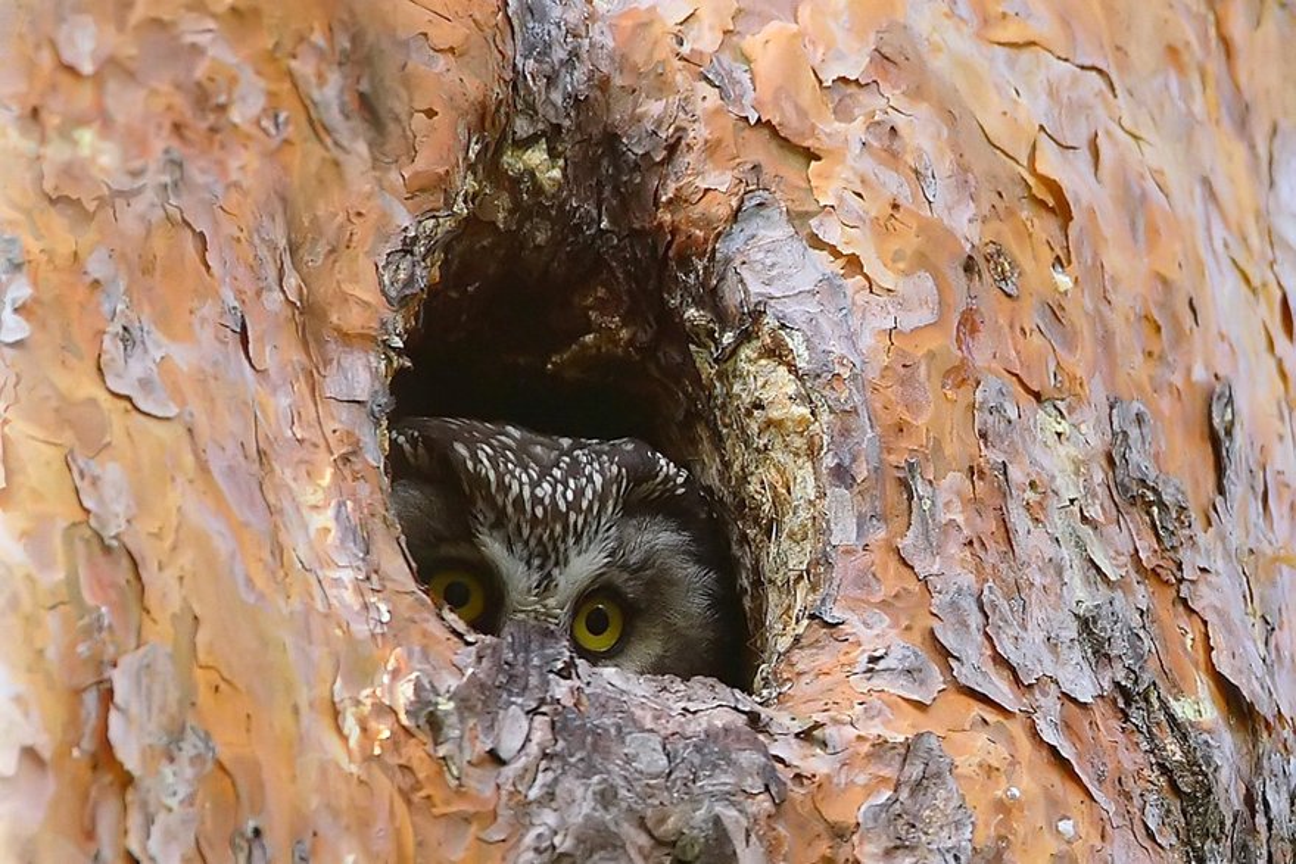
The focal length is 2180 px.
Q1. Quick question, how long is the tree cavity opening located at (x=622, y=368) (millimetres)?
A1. That's around 122 millimetres.

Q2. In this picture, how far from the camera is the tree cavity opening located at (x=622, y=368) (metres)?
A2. It's roughly 0.567 metres from the lens.

